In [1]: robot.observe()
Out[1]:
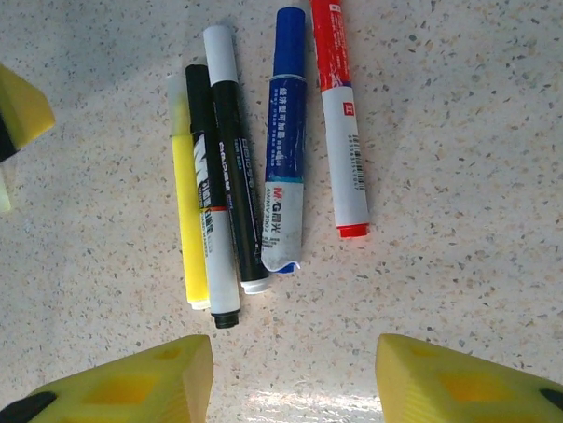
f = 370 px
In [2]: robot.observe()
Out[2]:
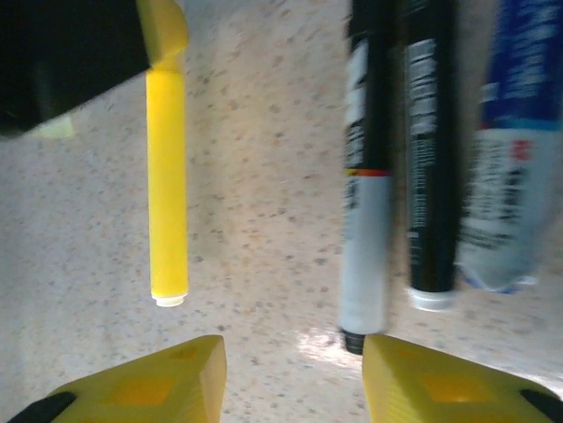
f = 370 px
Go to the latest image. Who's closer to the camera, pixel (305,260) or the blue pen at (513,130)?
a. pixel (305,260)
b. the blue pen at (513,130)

b.

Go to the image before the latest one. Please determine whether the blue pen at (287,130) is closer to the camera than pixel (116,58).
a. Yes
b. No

a.

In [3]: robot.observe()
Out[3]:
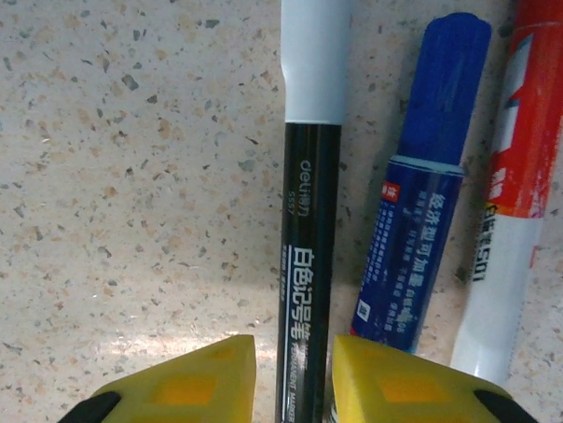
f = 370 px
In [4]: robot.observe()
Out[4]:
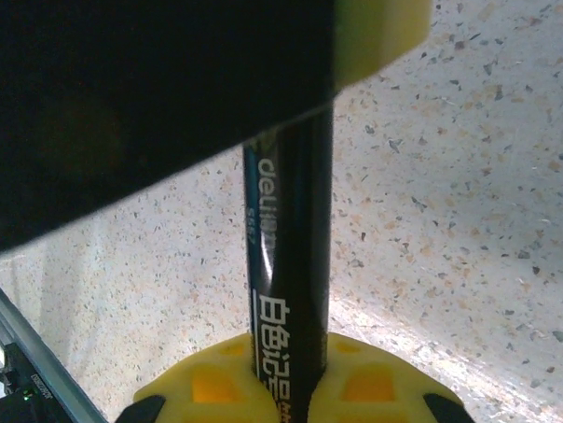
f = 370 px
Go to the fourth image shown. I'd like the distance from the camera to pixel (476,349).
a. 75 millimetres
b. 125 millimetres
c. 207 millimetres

b.

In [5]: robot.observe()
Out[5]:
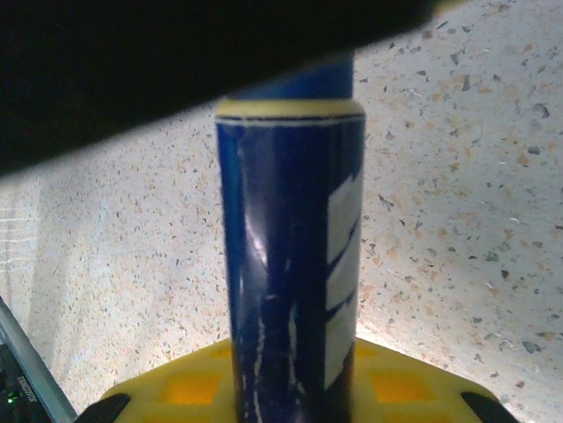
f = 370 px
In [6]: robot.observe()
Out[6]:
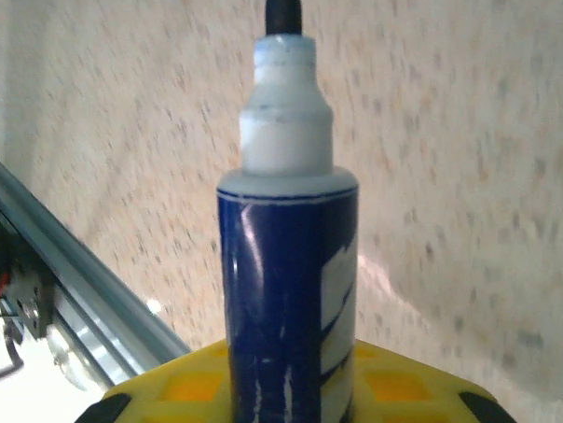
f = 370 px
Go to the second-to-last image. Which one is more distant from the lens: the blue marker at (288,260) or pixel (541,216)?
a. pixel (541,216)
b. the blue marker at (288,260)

a.

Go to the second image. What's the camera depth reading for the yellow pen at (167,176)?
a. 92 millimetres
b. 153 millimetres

b.

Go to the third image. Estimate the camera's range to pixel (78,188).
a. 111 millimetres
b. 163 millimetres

a.

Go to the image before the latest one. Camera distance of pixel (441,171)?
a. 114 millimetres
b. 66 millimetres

a.

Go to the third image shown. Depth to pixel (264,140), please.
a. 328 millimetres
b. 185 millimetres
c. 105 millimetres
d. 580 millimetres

c.

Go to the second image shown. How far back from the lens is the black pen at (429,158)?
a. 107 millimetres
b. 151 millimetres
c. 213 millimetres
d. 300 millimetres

a.

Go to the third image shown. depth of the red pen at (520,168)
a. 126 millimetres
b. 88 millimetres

b.

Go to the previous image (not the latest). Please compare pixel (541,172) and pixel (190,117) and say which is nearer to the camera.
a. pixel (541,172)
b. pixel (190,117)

a.

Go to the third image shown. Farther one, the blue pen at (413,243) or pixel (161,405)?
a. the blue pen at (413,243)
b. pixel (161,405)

a.

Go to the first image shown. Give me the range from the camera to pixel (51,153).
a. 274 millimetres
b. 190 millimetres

a.

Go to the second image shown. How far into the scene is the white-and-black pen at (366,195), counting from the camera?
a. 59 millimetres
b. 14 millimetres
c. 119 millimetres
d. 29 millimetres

c.

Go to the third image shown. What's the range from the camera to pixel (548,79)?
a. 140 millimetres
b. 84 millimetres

b.

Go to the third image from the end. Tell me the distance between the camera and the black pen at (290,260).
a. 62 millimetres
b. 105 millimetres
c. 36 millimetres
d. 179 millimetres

a.

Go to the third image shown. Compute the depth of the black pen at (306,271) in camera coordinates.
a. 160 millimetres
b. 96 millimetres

b.

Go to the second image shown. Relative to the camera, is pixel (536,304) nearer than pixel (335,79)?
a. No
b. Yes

b.

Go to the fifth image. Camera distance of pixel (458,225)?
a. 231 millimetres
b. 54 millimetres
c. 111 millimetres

c.

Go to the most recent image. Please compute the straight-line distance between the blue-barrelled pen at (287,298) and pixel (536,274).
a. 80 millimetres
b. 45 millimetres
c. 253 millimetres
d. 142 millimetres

a.

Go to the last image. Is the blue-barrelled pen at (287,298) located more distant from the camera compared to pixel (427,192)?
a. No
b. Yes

a.

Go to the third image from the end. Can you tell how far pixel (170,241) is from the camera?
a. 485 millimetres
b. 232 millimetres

b.

